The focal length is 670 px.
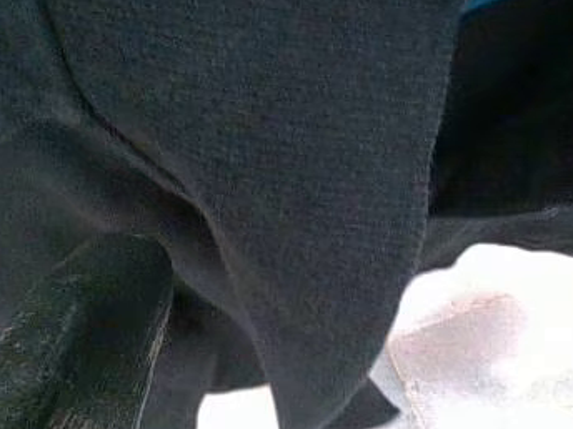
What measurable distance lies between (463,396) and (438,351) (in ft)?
0.17

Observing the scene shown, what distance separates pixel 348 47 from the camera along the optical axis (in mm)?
85

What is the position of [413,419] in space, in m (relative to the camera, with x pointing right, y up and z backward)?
(0.129, -0.208, -0.654)

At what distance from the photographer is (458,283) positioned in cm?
69.8

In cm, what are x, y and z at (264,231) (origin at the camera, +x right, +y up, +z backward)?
(-0.3, -0.3, -9.7)

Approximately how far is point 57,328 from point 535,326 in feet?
2.21

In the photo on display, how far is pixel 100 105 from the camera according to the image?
0.09 metres

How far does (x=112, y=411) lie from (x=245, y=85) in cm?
4.3

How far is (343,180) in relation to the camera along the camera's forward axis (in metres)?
0.09

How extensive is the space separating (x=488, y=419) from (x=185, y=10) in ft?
2.12

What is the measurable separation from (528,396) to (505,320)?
0.08 metres

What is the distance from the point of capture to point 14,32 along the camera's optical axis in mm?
90

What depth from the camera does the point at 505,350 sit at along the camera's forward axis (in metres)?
0.67

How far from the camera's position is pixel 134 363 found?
8.0cm

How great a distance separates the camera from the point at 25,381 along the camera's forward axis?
65 mm

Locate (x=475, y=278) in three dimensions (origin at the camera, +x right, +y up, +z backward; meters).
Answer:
(0.203, -0.069, -0.698)

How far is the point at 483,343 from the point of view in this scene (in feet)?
2.21
